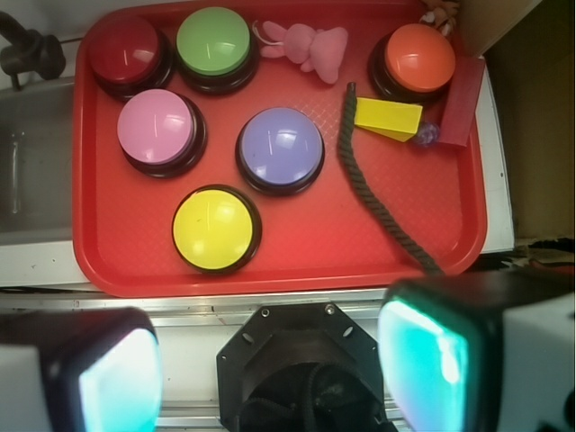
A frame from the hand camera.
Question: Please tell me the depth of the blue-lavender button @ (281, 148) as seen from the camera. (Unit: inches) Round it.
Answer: About 11 inches

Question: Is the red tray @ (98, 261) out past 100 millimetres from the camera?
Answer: Yes

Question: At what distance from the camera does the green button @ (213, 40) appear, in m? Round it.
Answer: About 0.28 metres

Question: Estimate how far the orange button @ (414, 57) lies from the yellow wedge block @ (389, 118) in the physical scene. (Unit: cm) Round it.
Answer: About 6 centimetres

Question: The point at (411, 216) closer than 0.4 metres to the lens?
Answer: Yes

